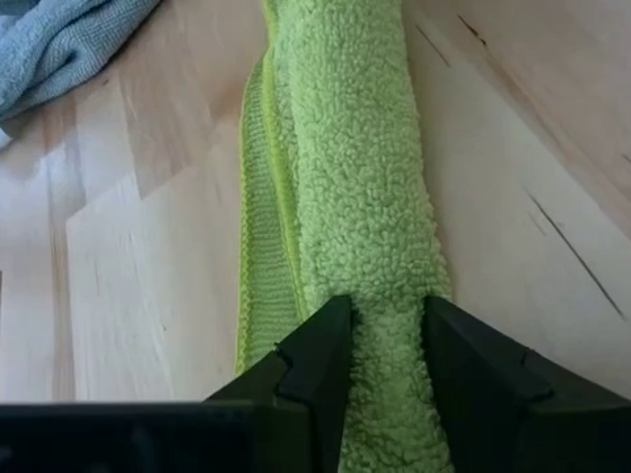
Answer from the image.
**Question:** Where would you grab the grey towel at x=23, y=57, its left or right side, to pull it in toward the middle of the image?
**Answer:** right

**Question:** If air were blown at the grey towel at x=23, y=57 from the outside inward toward the photo's middle, which way would the grey towel at x=23, y=57 be pushed, left or right?
**Answer:** right

